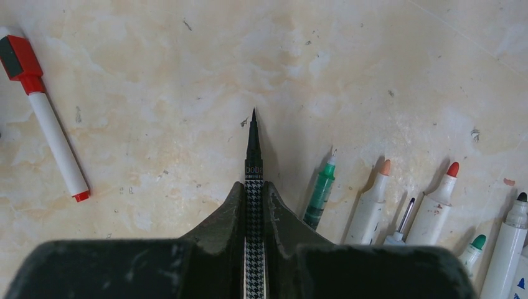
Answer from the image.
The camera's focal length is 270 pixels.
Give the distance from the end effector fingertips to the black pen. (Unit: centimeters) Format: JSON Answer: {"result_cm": 1.2}
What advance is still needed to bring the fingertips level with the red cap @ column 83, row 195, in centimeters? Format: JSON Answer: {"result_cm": 0.8}
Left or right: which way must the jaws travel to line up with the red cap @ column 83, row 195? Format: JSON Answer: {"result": "left"}
